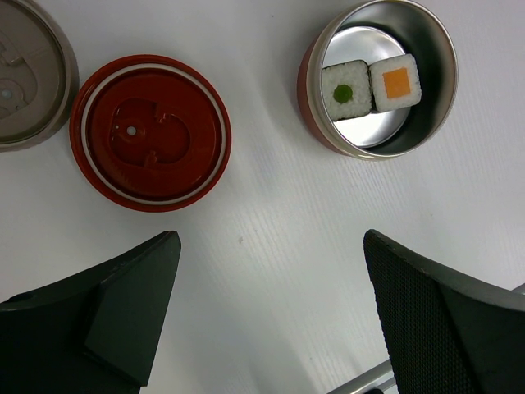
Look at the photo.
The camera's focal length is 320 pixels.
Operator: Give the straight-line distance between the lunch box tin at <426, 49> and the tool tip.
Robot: 21 cm
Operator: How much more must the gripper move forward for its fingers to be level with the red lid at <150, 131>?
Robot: 12 cm
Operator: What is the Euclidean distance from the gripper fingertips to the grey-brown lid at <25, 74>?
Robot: 22 cm
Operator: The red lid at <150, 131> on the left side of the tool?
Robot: yes
